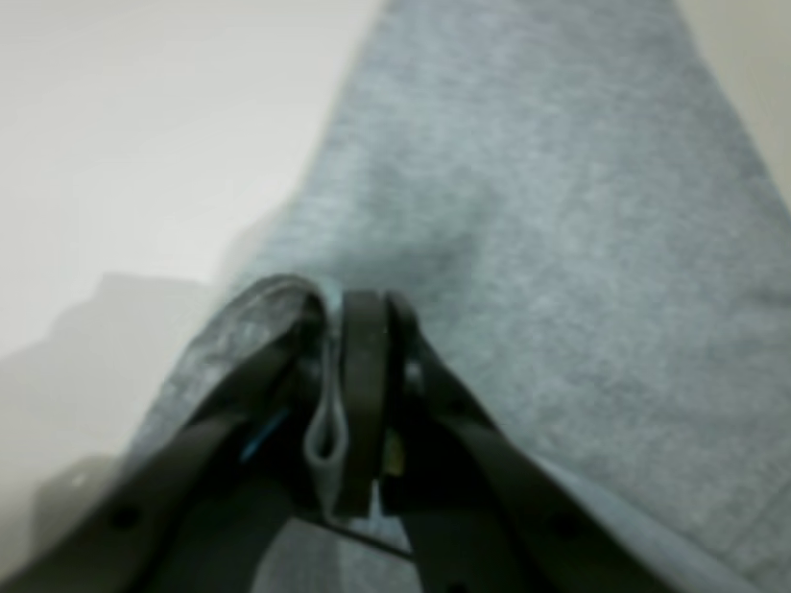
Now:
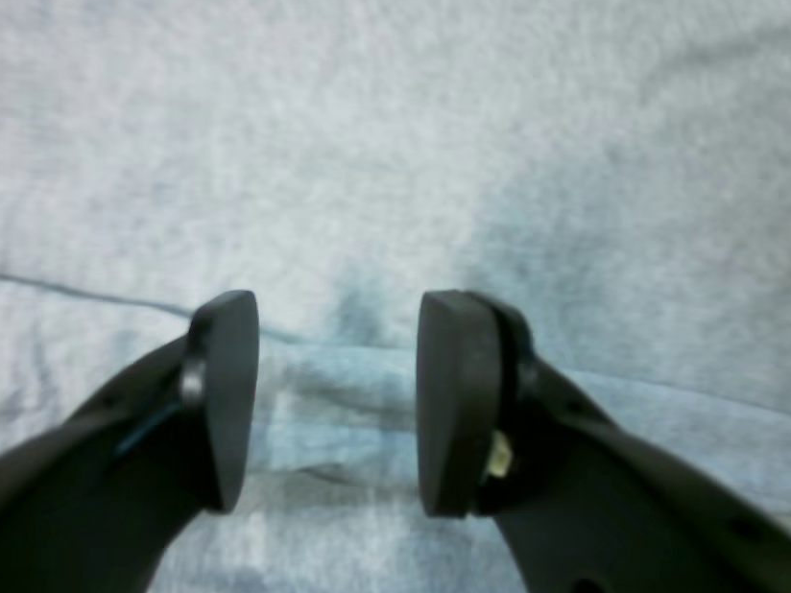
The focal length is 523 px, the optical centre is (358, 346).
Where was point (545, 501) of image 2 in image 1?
on the gripper
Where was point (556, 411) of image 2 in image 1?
on the gripper
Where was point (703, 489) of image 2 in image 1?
on the gripper
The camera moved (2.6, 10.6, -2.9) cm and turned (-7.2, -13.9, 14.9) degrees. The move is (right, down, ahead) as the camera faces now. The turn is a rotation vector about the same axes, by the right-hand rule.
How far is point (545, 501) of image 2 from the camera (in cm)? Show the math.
Match in image 1: it moves with the camera, so can't triangulate
Depth by eye ≈ 8.3 cm
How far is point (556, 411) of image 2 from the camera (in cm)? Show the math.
Match in image 1: it moves with the camera, so can't triangulate
Depth by eye ≈ 8.2 cm
